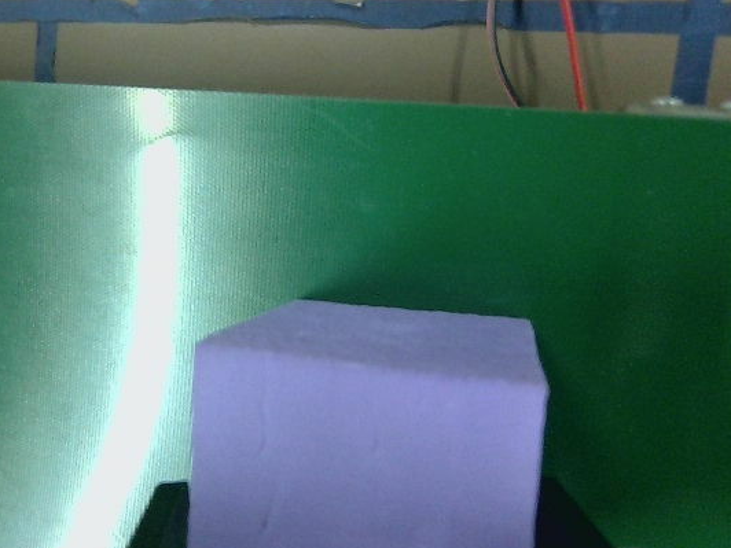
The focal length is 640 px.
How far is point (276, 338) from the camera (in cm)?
12.2
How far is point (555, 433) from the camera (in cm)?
15.0
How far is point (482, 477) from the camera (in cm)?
10.3
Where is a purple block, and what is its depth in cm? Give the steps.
Location: (367, 437)
Edges: (194, 448), (539, 462)
Size in the image = sqrt((539 - 194)^2 + (462 - 448)^2) = 345 px
Actual size: about 5.9 cm
Distance from the camera = focal length * actual size / size in the image = 640 * 5.9 / 345 = 10.9 cm
